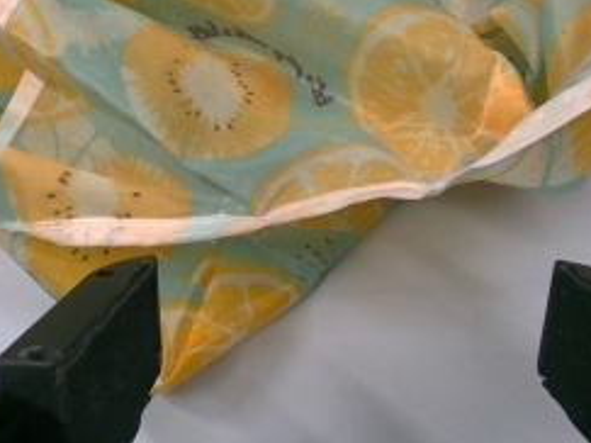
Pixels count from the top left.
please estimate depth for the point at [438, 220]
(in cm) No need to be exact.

17 centimeters

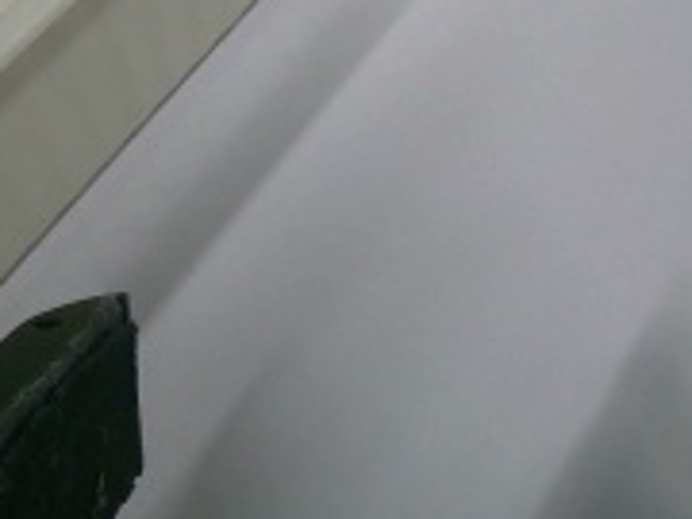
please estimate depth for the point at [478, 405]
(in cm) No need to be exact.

12 centimeters

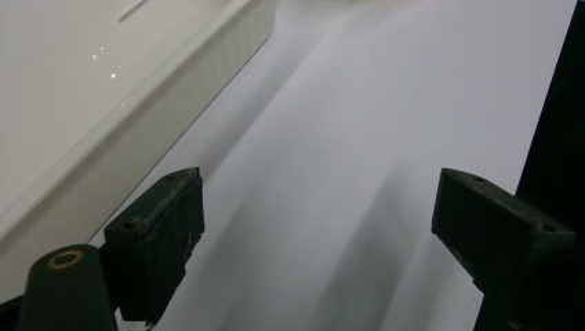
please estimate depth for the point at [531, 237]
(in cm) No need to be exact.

6 centimeters

